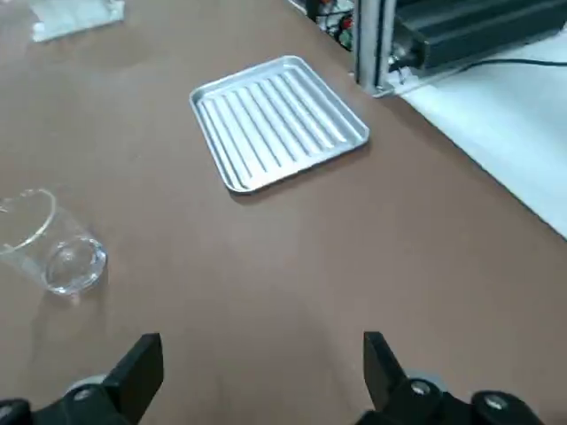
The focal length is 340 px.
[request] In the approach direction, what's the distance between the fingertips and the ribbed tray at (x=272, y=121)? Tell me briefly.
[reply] Around 14.2in to go.
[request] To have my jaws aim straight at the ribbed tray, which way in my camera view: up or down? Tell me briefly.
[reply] Move up in the image.
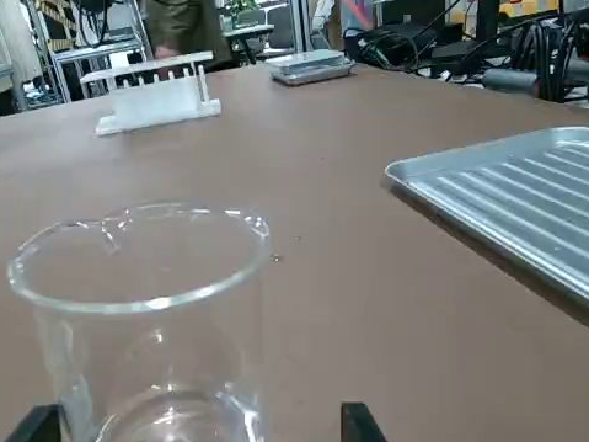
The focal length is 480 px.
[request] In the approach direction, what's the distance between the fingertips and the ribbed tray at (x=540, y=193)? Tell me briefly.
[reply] Around 7.9in to go.
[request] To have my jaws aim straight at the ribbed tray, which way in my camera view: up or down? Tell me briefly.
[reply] Move up in the image.
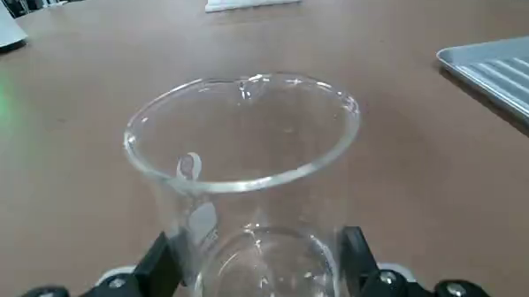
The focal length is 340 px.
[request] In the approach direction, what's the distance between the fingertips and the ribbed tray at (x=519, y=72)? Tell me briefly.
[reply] Around 7.5in to go.
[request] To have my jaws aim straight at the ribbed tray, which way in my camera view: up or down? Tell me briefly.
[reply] Move up in the image.
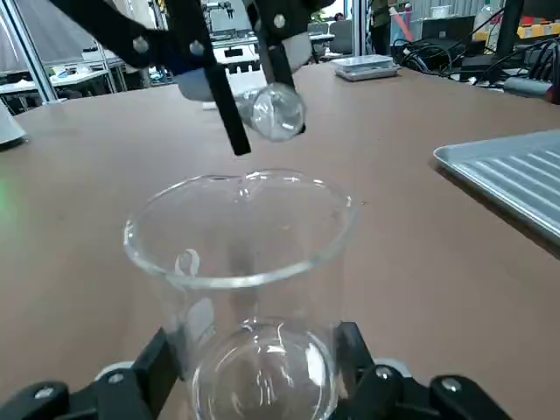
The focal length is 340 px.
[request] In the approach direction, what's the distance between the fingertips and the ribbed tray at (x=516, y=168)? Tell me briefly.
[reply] Around 7.6in to go.
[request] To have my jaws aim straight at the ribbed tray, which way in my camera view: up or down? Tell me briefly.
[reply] Move up in the image.
